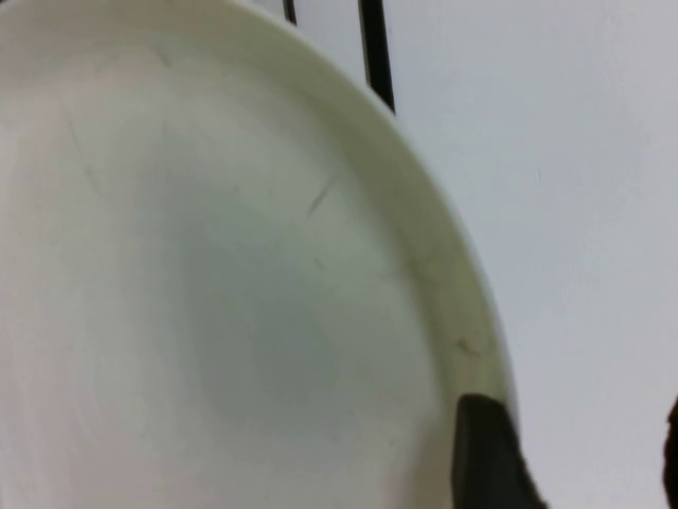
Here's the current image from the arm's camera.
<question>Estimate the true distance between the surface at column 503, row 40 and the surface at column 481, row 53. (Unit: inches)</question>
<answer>approx. 0.4 inches</answer>
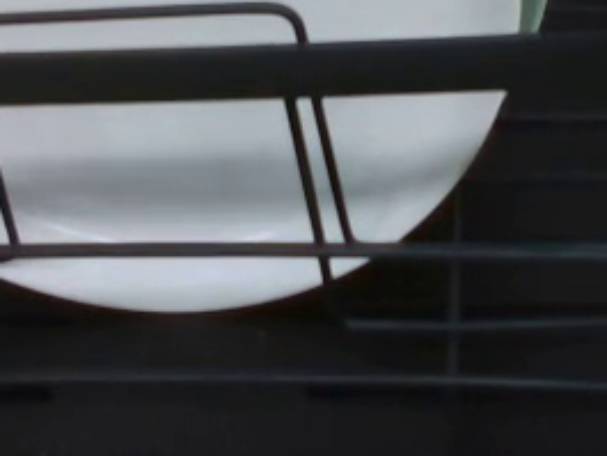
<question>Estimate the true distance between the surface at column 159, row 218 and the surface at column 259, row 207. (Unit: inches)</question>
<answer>approx. 1.0 inches</answer>
